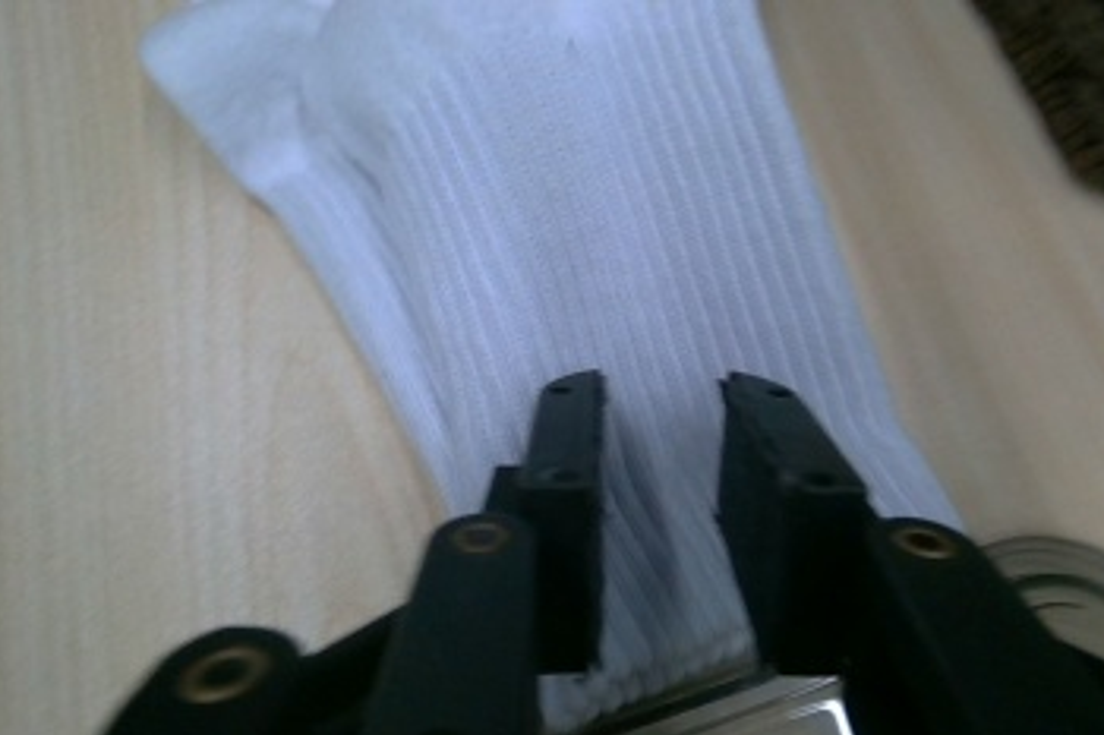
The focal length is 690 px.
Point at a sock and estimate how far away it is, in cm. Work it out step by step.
Location: (518, 162)
Endpoints: (383, 381), (792, 131)
Size in the image = √((792 - 383)² + (381 - 131)²) = 479 px
Real size ≈ 8.1 cm
Distance from the camera = focal length × real size / size in the image = 690 × 8.1 / 479 = 11.7 cm
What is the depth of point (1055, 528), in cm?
12.6
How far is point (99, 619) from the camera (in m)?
0.107
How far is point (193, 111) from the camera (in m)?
0.128
